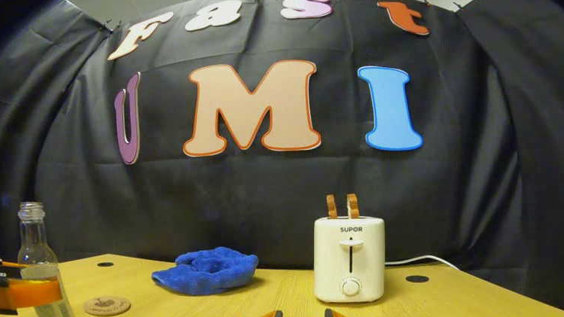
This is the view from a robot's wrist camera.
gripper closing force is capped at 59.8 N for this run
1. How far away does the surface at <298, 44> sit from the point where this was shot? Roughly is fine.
75 cm
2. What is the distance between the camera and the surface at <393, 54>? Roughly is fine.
72 cm
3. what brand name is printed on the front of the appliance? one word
SUPOR
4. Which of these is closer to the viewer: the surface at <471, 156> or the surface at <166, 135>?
the surface at <471, 156>
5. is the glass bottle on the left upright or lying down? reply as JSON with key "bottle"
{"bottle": "upright"}
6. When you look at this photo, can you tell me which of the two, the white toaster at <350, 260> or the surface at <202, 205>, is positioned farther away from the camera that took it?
the surface at <202, 205>
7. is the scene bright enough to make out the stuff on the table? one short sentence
Yes, the table is well lit and the objects on it are easy to make out.
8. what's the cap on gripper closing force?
59.8 N
